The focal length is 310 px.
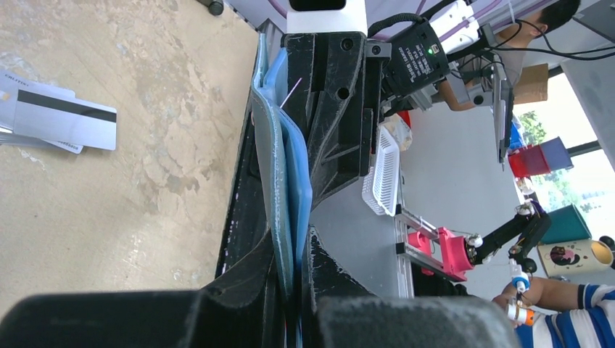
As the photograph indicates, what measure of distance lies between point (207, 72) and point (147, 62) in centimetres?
10.1

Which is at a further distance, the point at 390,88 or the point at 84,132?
the point at 84,132

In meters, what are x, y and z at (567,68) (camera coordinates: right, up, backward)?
(2.173, 0.921, -2.623)

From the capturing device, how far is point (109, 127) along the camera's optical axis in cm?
35.5

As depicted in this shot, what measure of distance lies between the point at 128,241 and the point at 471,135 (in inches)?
109.06

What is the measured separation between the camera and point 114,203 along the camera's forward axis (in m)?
0.352

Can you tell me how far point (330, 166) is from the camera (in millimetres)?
210

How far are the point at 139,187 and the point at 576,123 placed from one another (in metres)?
3.118

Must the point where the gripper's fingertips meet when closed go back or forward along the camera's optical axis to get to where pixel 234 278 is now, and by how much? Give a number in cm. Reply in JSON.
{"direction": "back", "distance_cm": 6.7}

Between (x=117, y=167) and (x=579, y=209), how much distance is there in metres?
2.863

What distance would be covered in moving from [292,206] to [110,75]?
41.3 cm

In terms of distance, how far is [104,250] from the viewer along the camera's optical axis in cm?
33.0

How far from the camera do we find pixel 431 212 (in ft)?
8.394

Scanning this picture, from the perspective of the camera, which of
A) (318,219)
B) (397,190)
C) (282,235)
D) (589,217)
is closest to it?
(282,235)

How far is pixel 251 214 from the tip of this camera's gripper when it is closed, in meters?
0.357

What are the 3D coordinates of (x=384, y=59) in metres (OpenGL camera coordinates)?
(0.050, 0.082, -0.218)

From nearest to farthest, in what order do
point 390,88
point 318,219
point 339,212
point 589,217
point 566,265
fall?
1. point 390,88
2. point 318,219
3. point 339,212
4. point 566,265
5. point 589,217

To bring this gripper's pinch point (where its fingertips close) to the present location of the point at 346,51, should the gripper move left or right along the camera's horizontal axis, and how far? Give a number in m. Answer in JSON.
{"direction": "right", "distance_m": 0.030}

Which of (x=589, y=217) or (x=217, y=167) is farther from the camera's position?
(x=589, y=217)

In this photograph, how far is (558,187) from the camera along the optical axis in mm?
2360

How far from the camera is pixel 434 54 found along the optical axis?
27.0 cm

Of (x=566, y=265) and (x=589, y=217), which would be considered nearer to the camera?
(x=566, y=265)

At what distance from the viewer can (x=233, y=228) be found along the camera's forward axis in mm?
462

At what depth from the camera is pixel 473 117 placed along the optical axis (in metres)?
2.656

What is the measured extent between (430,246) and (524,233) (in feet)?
0.848

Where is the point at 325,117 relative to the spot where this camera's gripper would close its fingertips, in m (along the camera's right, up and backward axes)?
(0.016, 0.060, -0.042)

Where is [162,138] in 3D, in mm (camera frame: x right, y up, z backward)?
(-204, 51, -421)
